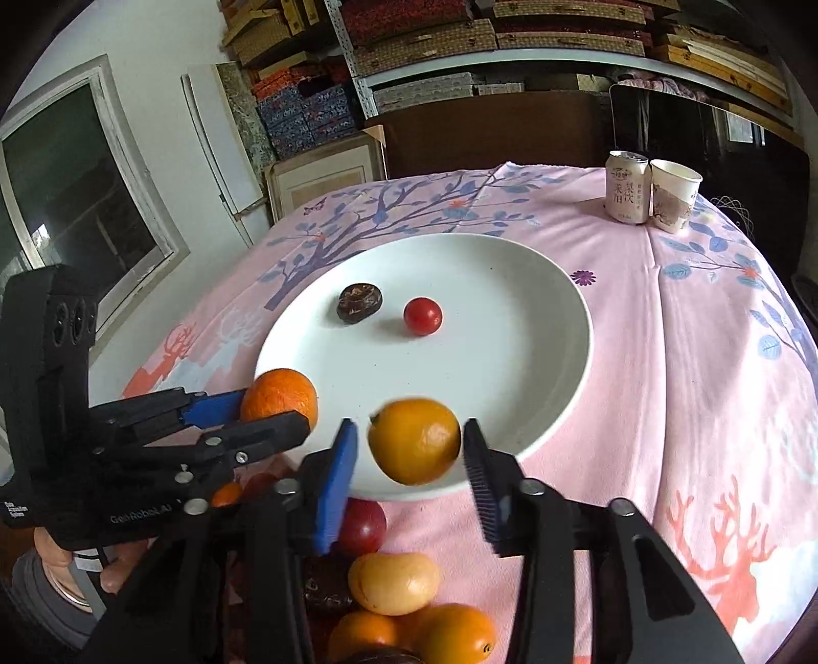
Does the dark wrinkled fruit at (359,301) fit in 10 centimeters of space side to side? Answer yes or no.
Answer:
Yes.
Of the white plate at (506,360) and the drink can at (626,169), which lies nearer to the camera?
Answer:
white plate
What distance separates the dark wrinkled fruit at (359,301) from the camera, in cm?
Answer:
27.3
